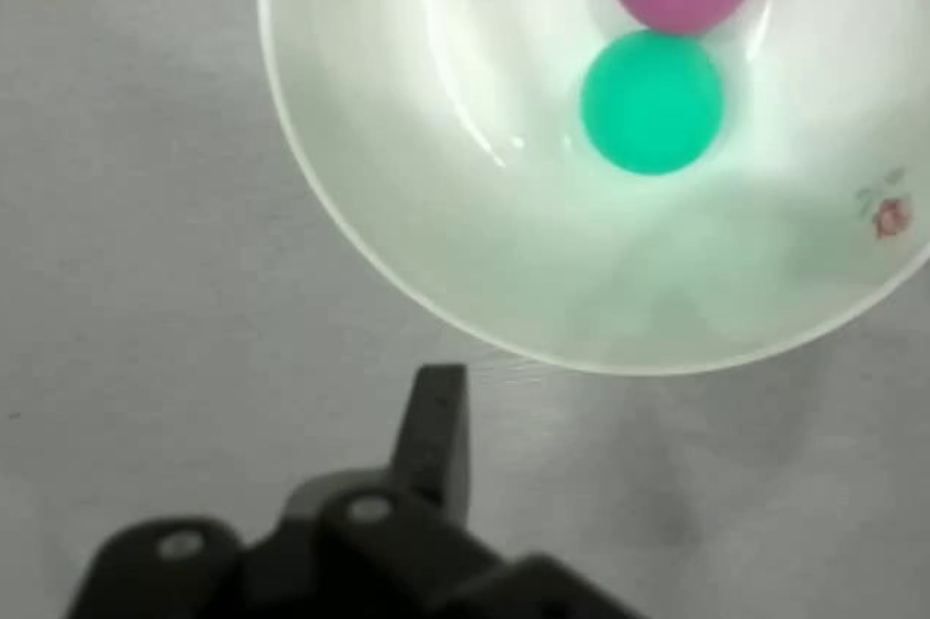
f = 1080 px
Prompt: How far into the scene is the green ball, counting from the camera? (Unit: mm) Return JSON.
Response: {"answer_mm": 285}

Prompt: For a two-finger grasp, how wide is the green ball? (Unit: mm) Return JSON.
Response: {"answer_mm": 37}

